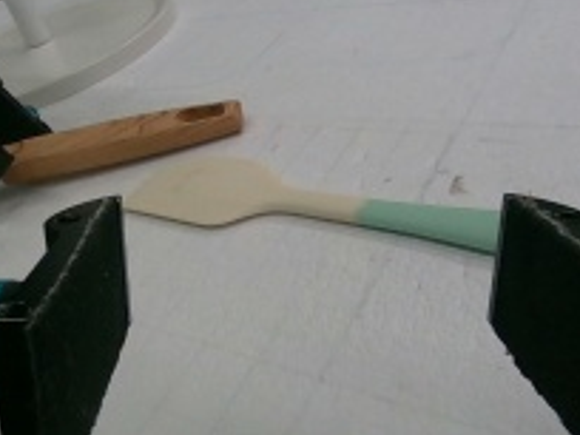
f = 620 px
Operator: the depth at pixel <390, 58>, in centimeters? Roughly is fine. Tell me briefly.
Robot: Approximately 31 centimeters.
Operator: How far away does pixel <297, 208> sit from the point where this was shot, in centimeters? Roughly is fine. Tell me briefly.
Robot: 23 centimeters, roughly.
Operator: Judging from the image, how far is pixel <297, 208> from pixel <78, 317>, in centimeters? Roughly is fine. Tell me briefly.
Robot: About 15 centimeters, straight-line.
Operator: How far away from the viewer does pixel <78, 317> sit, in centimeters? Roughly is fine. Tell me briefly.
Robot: Somewhere near 8 centimeters.
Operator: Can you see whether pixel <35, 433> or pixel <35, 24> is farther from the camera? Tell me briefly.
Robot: The farther one is pixel <35, 24>.
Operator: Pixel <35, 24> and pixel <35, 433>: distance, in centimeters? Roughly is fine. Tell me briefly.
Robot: That's roughly 44 centimeters.
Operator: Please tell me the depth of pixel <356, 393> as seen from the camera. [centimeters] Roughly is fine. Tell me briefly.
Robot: It's about 16 centimeters away.
